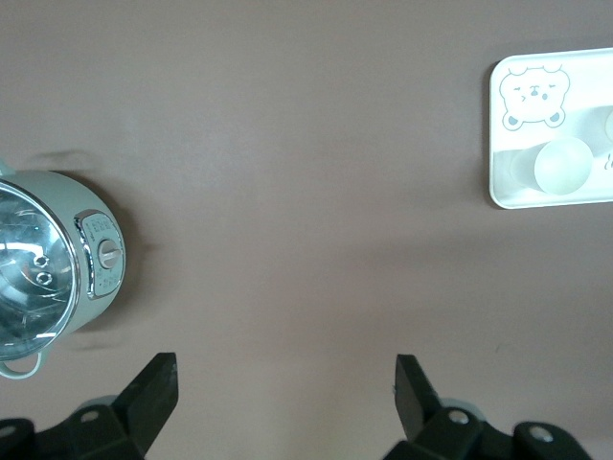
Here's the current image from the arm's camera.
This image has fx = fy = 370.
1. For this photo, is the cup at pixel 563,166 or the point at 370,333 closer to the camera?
The cup at pixel 563,166
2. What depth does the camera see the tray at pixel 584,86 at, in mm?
545 millimeters
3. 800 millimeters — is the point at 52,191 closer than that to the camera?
Yep
